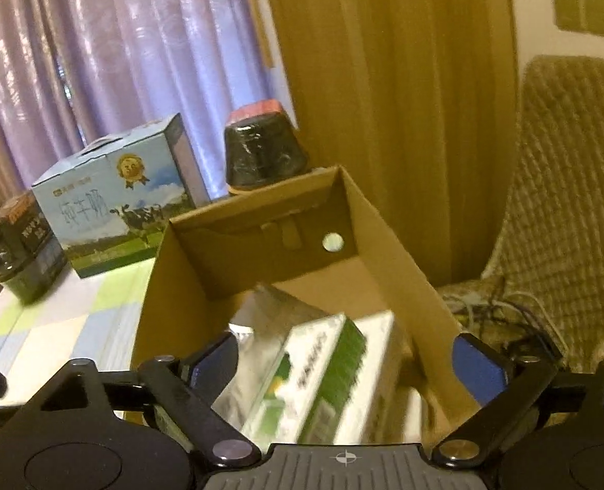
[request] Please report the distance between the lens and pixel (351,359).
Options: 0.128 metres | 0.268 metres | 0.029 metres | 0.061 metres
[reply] 0.268 metres
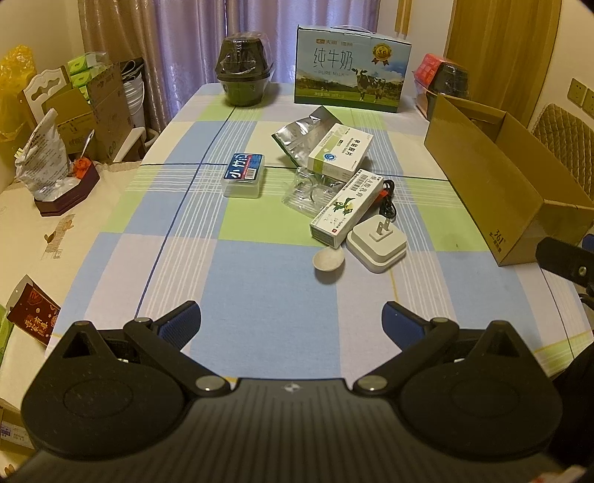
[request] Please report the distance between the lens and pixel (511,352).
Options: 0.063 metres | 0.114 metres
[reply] 0.063 metres
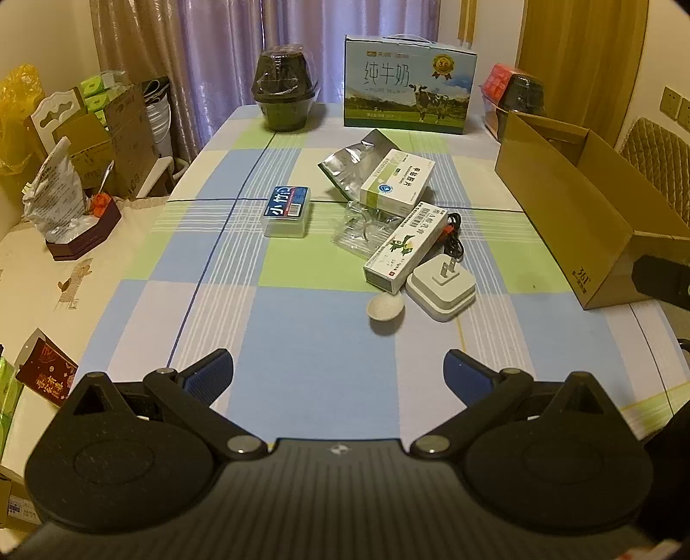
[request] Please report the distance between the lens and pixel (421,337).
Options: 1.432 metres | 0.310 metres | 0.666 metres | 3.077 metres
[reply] 0.310 metres
